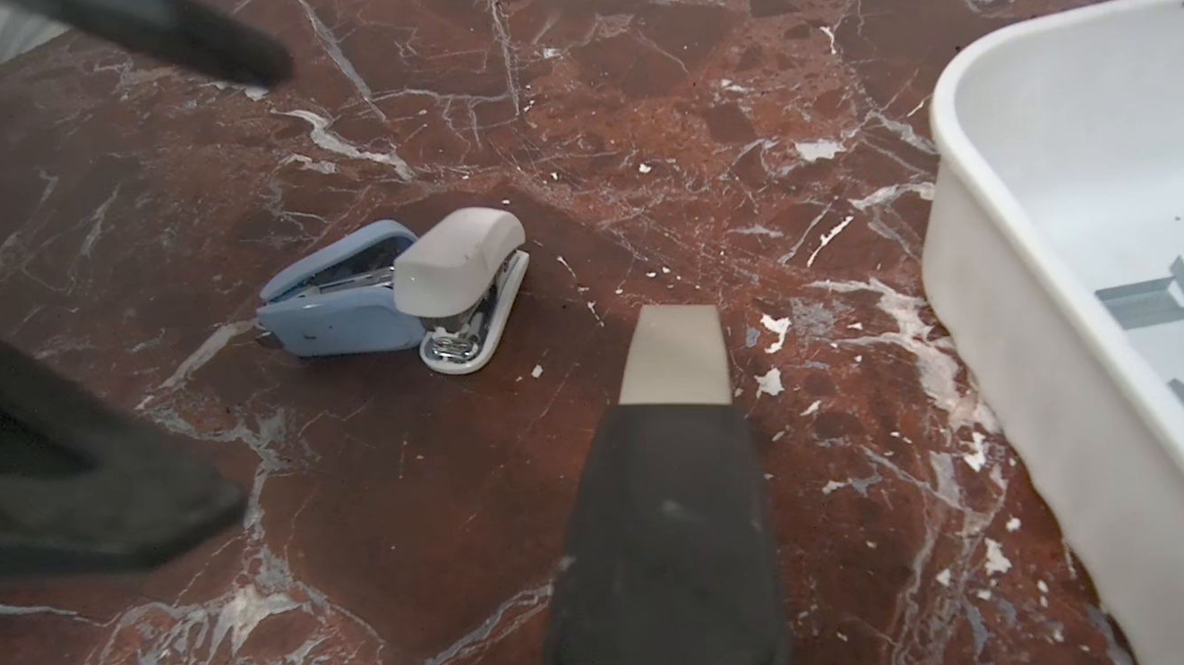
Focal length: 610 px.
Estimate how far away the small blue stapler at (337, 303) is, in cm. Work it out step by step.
Actual span ≈ 3.9 cm
Endpoints: (333, 244), (342, 354)
Span in pixels = √((342 − 333)² + (354 − 244)²) = 110 px
Distance = focal length × actual span ÷ span in pixels = 610 × 3.9 ÷ 110 = 21.6 cm
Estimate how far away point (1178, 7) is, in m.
0.18
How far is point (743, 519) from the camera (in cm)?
7.9
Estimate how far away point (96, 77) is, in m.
0.40
